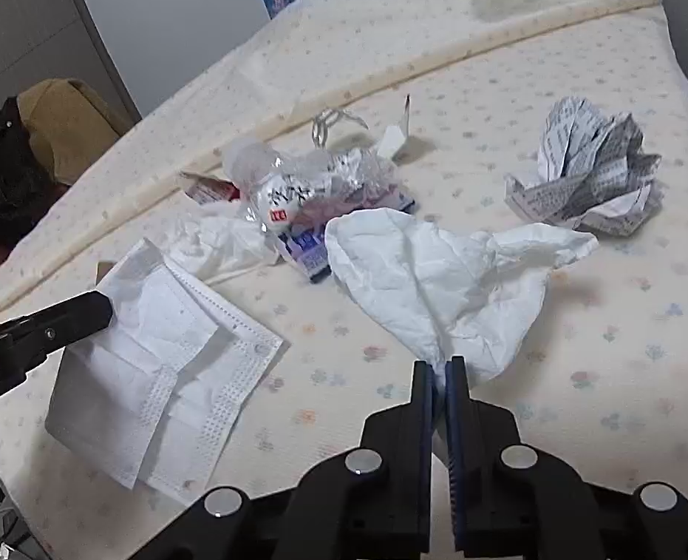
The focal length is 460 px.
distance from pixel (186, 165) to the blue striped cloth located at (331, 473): Not in this picture.
crumpled white tissue (x, y): (448, 273)
